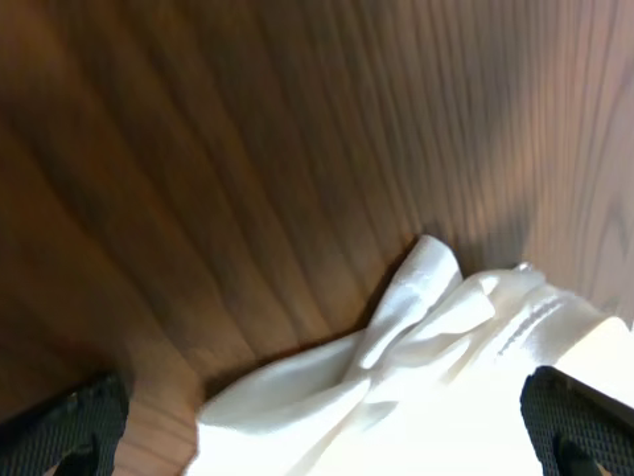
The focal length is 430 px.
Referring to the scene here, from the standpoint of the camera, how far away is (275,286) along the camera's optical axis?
112 millimetres

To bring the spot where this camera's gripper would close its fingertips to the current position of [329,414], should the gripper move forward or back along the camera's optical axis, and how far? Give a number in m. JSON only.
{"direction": "forward", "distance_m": 0.026}

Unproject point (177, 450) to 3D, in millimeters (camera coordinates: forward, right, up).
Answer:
(114, -37, -57)

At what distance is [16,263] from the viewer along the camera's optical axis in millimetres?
73

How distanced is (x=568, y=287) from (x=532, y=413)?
0.674 ft

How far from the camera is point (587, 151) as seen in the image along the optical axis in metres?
0.200

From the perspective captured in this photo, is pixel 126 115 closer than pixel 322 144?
Yes

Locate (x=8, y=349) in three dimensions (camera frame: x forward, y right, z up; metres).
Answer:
(0.078, -0.056, -0.020)

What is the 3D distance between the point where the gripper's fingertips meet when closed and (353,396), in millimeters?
34

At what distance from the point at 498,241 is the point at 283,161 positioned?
0.120m

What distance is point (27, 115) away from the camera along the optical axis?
66 millimetres

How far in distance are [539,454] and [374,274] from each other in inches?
2.57

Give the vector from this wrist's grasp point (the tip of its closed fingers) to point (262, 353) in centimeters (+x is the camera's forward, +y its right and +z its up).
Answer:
(2.4, -1.6, 0.2)

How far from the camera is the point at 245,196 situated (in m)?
0.096

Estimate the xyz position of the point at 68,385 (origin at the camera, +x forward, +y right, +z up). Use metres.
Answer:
(0.088, -0.051, -0.030)

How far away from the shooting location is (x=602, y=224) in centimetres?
25.7

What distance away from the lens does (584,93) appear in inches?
6.89

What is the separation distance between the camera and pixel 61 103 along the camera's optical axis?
68 millimetres

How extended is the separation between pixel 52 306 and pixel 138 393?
0.031m

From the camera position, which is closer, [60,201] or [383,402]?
[60,201]

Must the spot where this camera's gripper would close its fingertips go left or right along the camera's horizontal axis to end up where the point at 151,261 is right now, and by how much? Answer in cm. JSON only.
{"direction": "left", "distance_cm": 3.4}

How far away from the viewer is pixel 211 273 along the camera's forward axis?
98 mm

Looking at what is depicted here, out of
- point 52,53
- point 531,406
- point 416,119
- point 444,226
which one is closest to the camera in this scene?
point 52,53

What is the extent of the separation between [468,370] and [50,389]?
0.385ft

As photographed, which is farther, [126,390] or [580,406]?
[126,390]

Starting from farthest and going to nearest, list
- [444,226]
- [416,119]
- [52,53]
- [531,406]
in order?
[444,226]
[416,119]
[531,406]
[52,53]

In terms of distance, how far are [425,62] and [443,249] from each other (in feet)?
0.201
